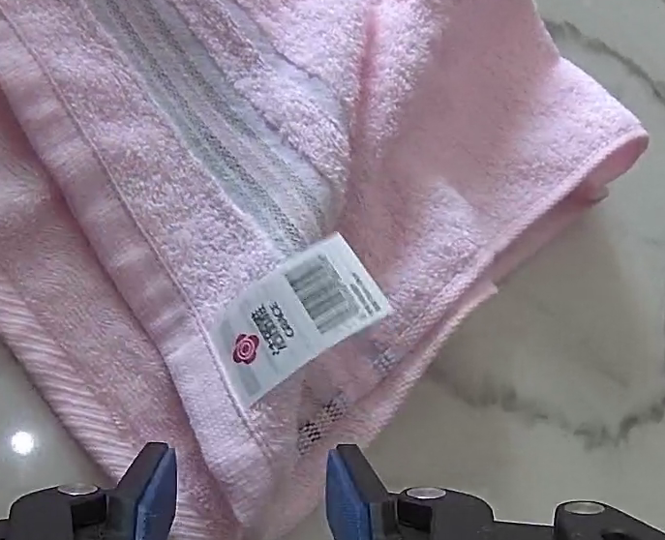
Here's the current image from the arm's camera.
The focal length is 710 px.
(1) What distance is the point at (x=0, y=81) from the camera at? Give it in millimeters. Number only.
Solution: 177
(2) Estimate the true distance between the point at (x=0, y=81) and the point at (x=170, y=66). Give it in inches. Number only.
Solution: 2.0
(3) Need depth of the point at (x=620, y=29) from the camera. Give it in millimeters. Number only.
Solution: 367
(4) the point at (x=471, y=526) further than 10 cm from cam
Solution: no
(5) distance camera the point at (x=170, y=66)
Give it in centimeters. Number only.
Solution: 20.7
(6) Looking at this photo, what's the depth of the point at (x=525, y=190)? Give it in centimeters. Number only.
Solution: 24.2
